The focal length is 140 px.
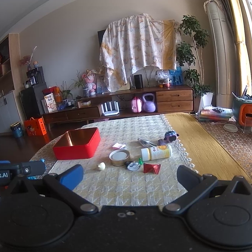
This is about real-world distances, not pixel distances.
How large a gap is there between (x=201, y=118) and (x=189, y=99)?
45.56 inches

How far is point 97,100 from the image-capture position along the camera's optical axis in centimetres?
216.0

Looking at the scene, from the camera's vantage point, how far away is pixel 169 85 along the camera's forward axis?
6.157ft

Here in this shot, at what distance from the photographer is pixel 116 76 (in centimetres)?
204.9

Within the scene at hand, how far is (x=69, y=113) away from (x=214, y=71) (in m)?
2.274

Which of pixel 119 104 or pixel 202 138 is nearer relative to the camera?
pixel 202 138

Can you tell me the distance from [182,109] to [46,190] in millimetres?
1956

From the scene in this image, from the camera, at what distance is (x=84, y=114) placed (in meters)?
2.137

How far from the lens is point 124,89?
2132mm

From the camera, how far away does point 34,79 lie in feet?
7.262

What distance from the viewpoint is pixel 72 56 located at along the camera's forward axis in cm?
211.8

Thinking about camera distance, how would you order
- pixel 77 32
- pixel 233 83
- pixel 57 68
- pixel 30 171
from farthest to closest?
pixel 57 68 > pixel 77 32 > pixel 233 83 > pixel 30 171

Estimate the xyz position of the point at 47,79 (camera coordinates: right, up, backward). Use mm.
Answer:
(-1498, 894, -2362)

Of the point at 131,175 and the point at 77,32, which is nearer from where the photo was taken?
the point at 131,175

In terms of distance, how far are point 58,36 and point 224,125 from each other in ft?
8.949

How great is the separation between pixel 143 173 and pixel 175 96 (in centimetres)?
157.9

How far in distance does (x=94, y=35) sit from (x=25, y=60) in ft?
4.879

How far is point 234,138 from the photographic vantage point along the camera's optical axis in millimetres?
515

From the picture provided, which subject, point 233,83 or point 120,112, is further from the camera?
point 120,112

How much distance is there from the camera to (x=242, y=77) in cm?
122.2

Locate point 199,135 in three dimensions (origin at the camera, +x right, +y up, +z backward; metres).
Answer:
(0.333, -0.040, -0.591)

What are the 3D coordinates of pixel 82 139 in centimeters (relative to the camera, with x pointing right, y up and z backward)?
(-22.3, -6.5, -72.0)

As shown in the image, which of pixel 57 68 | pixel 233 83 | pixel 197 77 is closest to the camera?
pixel 233 83
